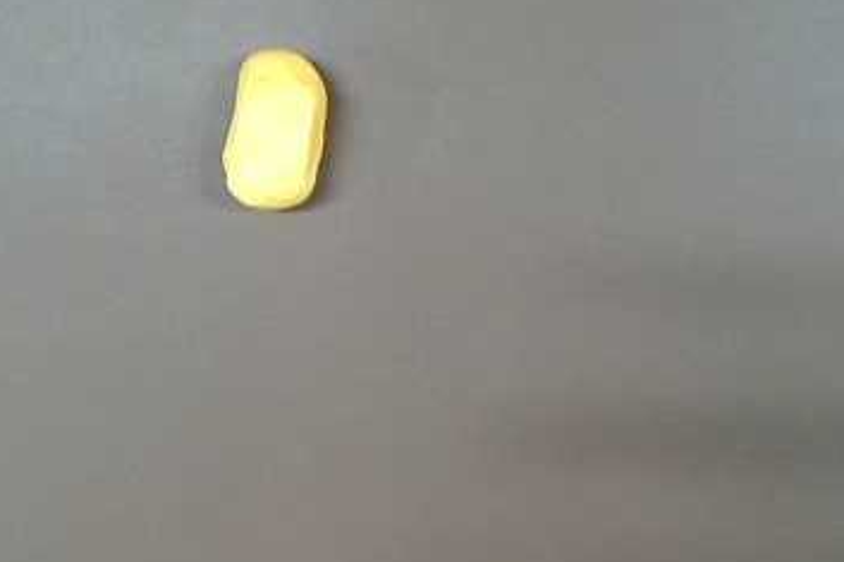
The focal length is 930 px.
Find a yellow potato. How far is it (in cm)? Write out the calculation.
Pixel: (276, 139)
Edge pixels: (261, 206), (293, 54)
Apparent size = √((293 - 261)² + (206 - 54)²) = 155 px
Physical size ≈ 8.9 cm
Distance from the camera = focal length × physical size / apparent size = 930 × 8.9 / 155 = 53.4 cm
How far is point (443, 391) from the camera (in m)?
0.615
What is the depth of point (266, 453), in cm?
63.0
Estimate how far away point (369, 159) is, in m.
0.586
